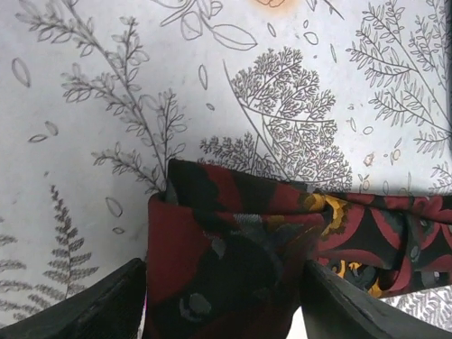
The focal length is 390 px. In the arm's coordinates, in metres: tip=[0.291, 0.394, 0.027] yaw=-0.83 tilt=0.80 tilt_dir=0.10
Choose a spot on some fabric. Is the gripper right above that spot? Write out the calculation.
Fabric: at (241, 225)
Spot straight below the gripper: (222, 268)
Offset right in the picture ~ -0.009 m (measured parallel to the ground, though from here the point appears right of the landing spot)
Offset up in the picture ~ 0.024 m
Picture right, in the arm's axes = (cos(yaw), sin(yaw)) = (cos(-0.83), sin(-0.83)) = (0.675, -0.738)
Picture up, in the arm's axes = (-sin(yaw), cos(yaw)) = (0.738, 0.675)
Move = offset right * picture right + offset up * picture up = -0.009 * (0.675, -0.738) + 0.024 * (0.738, 0.675) = (0.012, 0.023) m
Goal = tip + move = (0.291, 0.394) + (0.012, 0.023) = (0.303, 0.417) m
Distance to move = sqrt(0.012**2 + 0.023**2) = 0.026 m
Lined up (within 0.02 m)? 0.026 >= 0.02, so no
